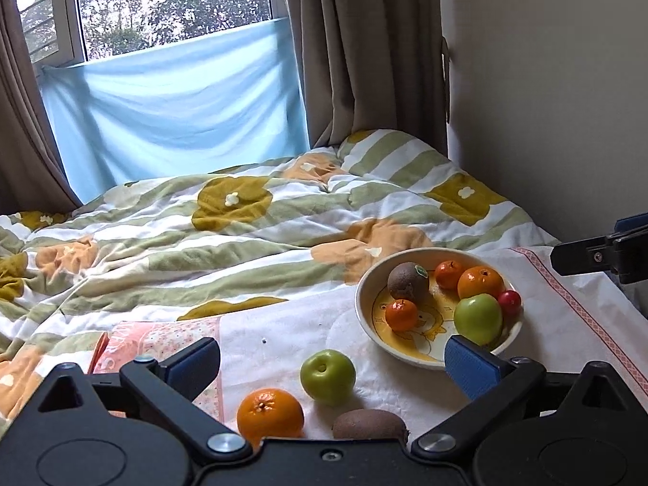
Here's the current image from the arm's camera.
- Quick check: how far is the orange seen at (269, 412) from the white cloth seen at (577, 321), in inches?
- 15.2 inches
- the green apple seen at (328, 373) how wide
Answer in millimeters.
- 53 millimeters
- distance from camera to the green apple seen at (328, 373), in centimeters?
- 31.6 centimeters
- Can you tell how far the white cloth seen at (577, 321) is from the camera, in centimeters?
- 37.6 centimeters
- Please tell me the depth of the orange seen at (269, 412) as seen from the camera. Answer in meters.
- 0.283 meters
